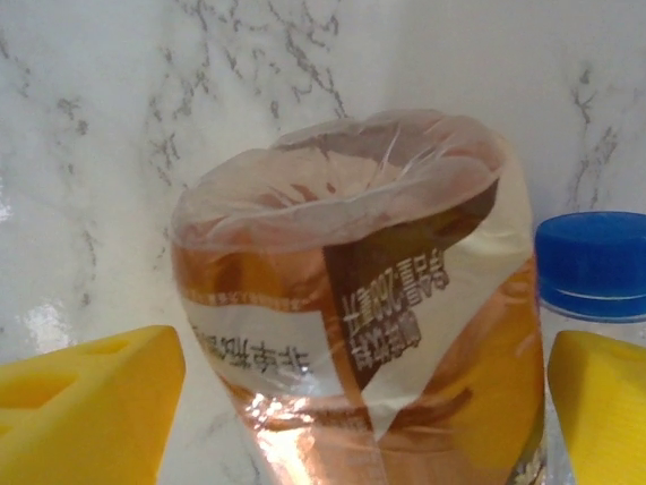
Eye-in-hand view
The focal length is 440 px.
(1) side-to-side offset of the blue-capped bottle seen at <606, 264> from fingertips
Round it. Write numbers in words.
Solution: Right: five centimetres.
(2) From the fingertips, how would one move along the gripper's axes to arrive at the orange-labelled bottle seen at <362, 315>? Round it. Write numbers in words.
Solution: Left: zero centimetres; up: four centimetres; back: three centimetres.
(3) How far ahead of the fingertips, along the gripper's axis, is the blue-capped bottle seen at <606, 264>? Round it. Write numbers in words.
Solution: One centimetre.
